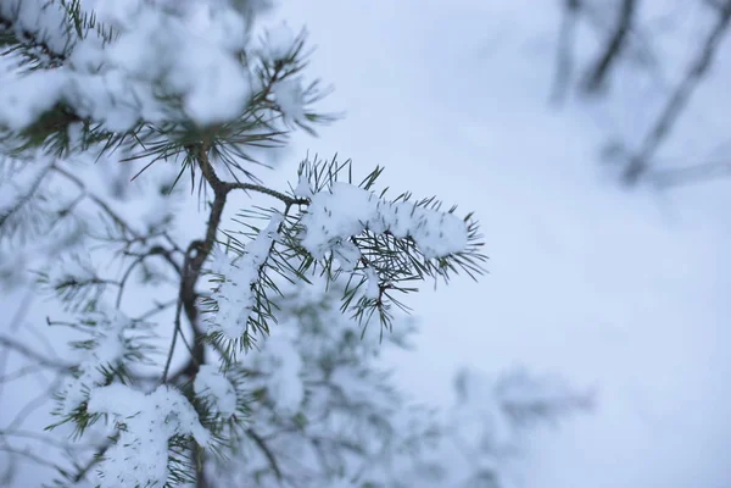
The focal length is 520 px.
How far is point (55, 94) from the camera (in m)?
0.398
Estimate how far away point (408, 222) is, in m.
0.444
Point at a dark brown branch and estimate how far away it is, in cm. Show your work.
Pixel: (266, 193)
Edges: (223, 183), (307, 203)
Span in the image = √((307 − 223)² + (203 − 183)²) = 86 px
Actual span ≈ 8.5 cm
Distance = focal length × actual span / span in the image = 520 × 8.5 / 86 = 51.4 cm
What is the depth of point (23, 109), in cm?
38.5
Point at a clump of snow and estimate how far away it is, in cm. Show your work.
Pixel: (375, 218)
Edges: (302, 217), (467, 232)
Span in the image = √((467 − 302)² + (232 − 217)²) = 166 px
Actual span ≈ 14.1 cm
Distance = focal length × actual span / span in the image = 520 × 14.1 / 166 = 44.2 cm
